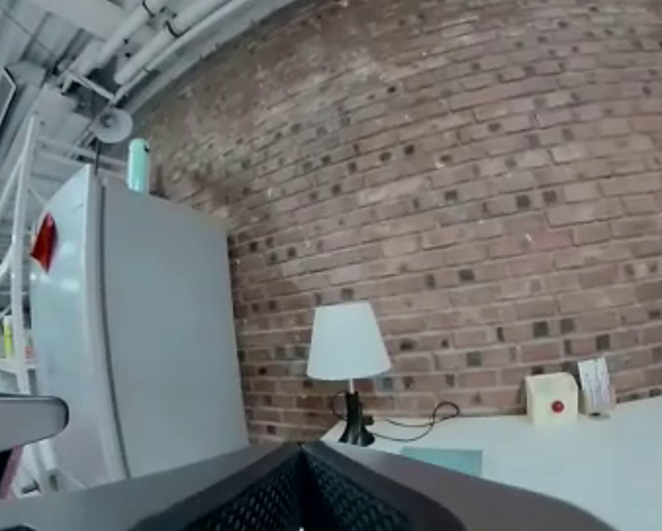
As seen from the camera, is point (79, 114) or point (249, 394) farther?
point (79, 114)

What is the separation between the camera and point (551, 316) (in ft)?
2.213

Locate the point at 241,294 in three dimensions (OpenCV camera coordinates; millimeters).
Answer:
(-330, 107, 1058)

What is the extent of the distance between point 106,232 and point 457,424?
100.4 centimetres

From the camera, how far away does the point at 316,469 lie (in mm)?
89

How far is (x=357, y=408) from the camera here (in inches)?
26.63

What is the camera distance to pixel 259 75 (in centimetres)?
112.7

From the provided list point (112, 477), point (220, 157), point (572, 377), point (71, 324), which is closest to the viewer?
point (112, 477)

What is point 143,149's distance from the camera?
2.599 ft

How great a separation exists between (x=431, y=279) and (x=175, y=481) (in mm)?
814

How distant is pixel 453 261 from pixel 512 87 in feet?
1.855

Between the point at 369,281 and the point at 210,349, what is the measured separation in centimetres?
53.4

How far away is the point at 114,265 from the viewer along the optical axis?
60.1 cm

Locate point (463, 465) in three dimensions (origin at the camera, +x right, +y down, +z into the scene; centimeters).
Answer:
(23.9, 34.6, 43.1)

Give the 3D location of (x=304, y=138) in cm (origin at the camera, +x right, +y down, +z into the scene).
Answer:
(-9.0, -45.5, 101.4)

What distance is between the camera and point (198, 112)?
4.126 feet

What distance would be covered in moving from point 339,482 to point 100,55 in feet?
6.023

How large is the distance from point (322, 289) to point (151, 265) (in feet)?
1.668

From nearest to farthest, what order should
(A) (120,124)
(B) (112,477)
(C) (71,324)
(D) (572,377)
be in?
(B) (112,477)
(C) (71,324)
(D) (572,377)
(A) (120,124)

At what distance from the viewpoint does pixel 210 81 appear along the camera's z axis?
124.8 centimetres

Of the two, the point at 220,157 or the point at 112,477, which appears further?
the point at 220,157

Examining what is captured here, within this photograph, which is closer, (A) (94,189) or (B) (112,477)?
(B) (112,477)

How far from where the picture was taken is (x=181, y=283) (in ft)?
2.599
